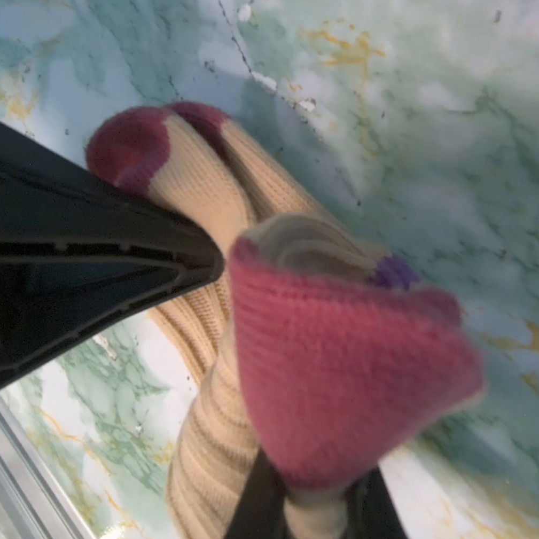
From fingertips to the tan roll near column 209, row 454, what's the distance? Answer in a sentence.
Measured at the fingertips, my distance to the tan roll near column 209, row 454 is 2.5 cm.
